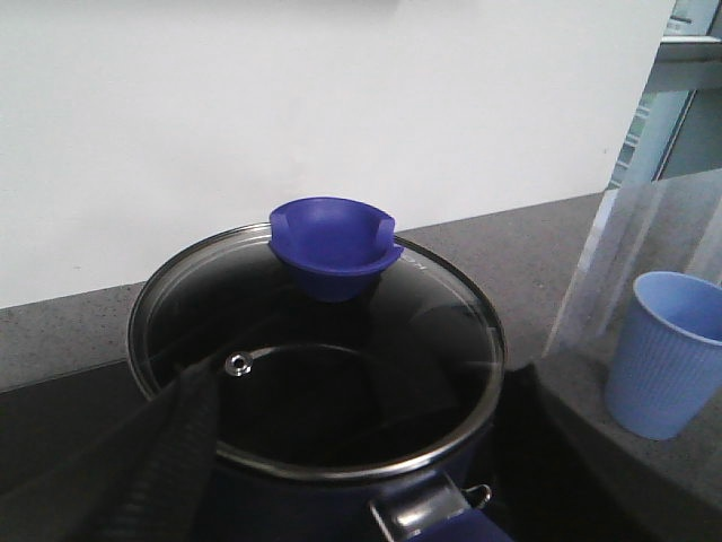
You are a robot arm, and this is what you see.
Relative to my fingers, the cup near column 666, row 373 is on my right.
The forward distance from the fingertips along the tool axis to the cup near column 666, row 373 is 8.8 inches.
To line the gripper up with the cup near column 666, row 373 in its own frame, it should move 8.2 inches to the right and 5.4 inches down.
